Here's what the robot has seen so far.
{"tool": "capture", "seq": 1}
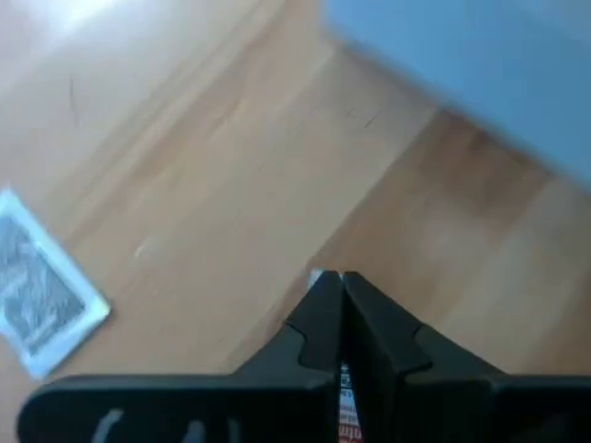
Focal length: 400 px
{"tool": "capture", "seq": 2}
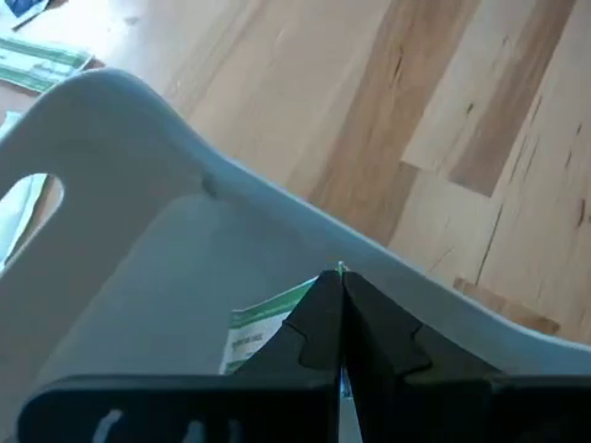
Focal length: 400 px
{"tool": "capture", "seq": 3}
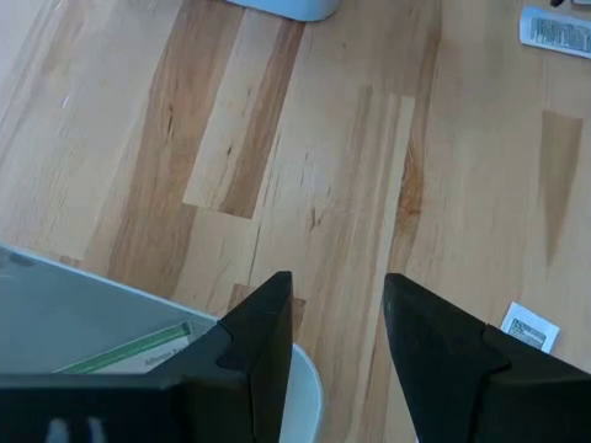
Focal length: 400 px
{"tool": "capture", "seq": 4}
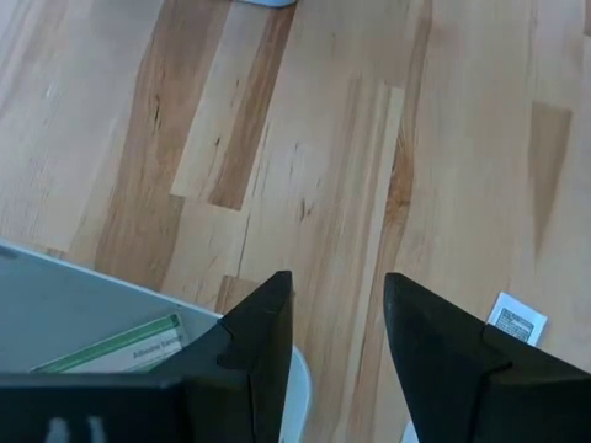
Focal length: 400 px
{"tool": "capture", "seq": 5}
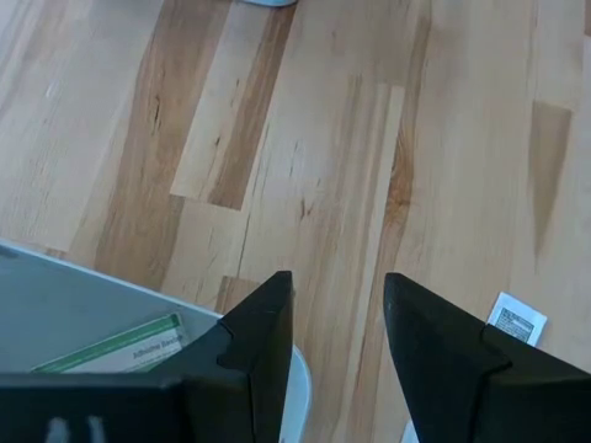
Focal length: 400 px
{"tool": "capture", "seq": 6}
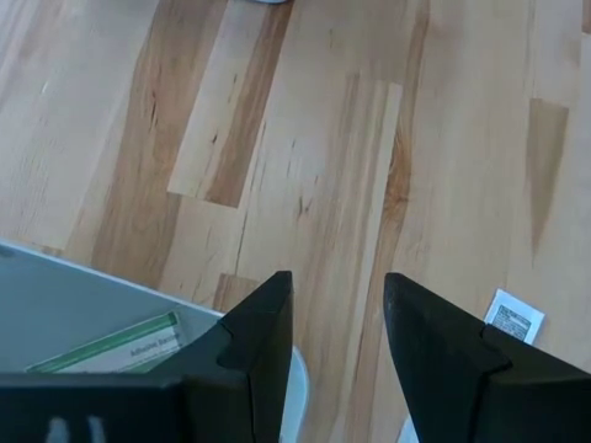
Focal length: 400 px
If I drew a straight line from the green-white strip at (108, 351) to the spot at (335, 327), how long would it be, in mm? 124 millimeters
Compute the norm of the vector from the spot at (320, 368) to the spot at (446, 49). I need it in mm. 236 millimeters
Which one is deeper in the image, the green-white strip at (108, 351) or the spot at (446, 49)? the spot at (446, 49)
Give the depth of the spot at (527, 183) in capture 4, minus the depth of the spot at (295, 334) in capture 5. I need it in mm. 36 millimeters
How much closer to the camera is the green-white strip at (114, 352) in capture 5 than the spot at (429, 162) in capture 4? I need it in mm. 48 millimeters
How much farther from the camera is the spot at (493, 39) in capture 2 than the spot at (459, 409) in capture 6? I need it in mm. 138 millimeters
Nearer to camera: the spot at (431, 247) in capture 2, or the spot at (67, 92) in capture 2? the spot at (67, 92) in capture 2
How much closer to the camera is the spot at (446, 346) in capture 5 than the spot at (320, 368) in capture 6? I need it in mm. 155 millimeters
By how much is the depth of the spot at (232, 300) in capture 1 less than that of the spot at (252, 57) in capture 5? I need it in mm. 138 millimeters
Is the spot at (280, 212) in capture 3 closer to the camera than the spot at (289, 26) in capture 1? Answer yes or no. no
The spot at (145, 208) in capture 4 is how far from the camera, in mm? 239 millimeters
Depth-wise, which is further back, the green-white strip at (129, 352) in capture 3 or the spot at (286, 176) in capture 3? the spot at (286, 176) in capture 3
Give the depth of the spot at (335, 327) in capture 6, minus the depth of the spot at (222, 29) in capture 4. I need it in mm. -42 millimeters
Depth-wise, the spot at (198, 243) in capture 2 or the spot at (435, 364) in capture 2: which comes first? the spot at (435, 364) in capture 2
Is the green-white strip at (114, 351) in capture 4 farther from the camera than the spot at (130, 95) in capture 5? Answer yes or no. no
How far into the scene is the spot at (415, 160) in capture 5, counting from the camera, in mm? 262 millimeters
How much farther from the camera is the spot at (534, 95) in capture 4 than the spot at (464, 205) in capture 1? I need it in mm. 148 millimeters
